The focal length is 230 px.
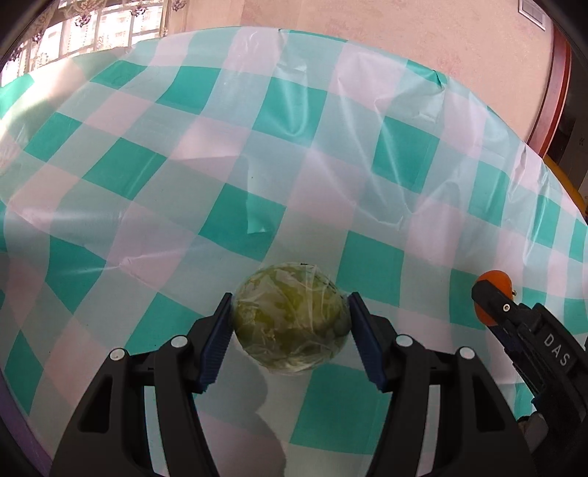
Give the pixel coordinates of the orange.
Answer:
(494,279)

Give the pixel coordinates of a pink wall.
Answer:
(404,37)

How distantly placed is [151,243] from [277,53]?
197 millimetres

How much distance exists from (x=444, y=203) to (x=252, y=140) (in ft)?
0.616

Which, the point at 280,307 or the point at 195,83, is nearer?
the point at 280,307

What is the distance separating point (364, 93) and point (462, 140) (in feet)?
0.333

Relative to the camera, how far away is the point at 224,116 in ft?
0.604

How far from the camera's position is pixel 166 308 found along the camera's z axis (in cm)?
12.8

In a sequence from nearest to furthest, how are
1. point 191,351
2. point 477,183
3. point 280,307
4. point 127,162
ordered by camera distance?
point 191,351
point 280,307
point 127,162
point 477,183

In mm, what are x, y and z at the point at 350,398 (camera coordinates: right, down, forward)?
(35, 95, 110)

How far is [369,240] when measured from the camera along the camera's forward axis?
7.55 inches

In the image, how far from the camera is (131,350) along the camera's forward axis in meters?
0.103

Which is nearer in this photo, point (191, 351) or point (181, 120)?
point (191, 351)

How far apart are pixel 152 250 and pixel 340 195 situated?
16.0cm

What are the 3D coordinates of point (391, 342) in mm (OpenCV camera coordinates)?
(37, 38, 73)

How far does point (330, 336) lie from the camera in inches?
3.48

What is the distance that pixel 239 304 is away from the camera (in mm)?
98

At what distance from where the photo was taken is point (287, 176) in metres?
0.191

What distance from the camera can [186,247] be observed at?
15.5cm
